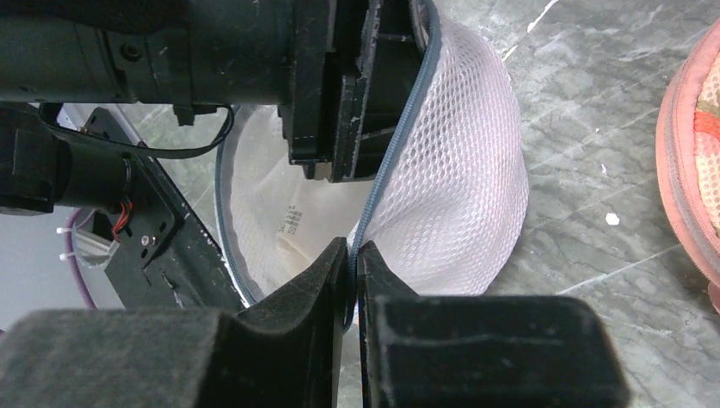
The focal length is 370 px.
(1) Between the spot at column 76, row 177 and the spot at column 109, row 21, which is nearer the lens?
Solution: spot at column 109, row 21
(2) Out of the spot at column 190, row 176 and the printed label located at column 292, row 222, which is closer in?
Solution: printed label located at column 292, row 222
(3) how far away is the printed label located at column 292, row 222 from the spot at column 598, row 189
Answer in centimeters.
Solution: 18.1
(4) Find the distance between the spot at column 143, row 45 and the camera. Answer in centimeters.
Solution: 11.7
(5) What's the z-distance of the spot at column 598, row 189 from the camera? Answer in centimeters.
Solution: 21.8
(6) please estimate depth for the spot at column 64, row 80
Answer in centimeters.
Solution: 11.8
